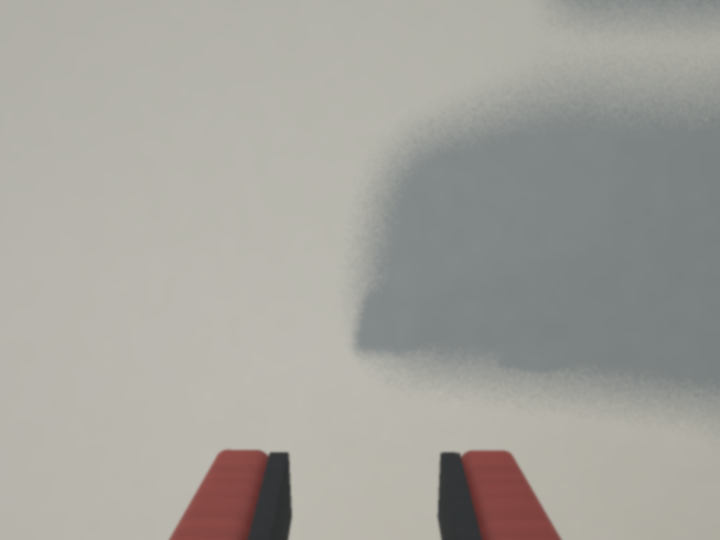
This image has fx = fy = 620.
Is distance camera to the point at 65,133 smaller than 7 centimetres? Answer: No.
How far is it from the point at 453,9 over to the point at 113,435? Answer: From the point at 453,9 to the point at 113,435 it is 10.3 centimetres.
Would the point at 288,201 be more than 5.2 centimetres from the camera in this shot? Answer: Yes.
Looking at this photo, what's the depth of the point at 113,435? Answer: The estimated depth of the point at 113,435 from the camera is 11.9 centimetres.
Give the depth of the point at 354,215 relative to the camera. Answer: The camera is separated from the point at 354,215 by 11.4 centimetres.
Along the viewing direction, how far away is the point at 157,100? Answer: In this image, the depth of the point at 157,100 is roughly 12.6 centimetres.
